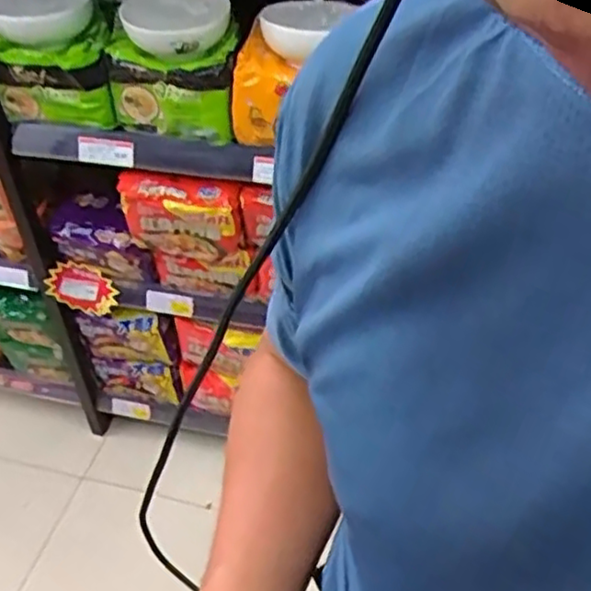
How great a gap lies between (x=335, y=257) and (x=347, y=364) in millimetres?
44

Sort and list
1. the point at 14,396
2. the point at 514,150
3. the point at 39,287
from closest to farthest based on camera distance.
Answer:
the point at 514,150
the point at 39,287
the point at 14,396

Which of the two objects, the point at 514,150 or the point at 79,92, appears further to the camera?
the point at 79,92

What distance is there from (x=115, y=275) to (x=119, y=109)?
1.045ft

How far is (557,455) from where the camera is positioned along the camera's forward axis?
218 mm

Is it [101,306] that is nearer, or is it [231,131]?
[231,131]

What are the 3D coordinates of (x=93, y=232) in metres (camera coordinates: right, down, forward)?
(-0.354, -0.111, 1.204)

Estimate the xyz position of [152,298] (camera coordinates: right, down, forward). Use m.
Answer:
(-0.261, 0.005, 1.255)

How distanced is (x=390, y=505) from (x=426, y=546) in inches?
0.79

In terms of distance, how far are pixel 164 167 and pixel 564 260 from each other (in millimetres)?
936

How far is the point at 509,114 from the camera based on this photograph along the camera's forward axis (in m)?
0.216

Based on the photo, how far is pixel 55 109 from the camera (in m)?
1.047

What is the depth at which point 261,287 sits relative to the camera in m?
1.202

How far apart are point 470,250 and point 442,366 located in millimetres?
43

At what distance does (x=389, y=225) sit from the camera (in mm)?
258

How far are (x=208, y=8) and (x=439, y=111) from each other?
815mm

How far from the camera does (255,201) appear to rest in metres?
1.050

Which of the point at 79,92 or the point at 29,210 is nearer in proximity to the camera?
the point at 79,92

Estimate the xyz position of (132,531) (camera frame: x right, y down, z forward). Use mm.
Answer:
(-354, 514, 1508)

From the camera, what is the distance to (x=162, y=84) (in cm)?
98.2

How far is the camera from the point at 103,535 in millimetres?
1458

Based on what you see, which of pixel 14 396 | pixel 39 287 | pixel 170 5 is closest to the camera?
pixel 170 5

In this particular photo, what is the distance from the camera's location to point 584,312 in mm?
199
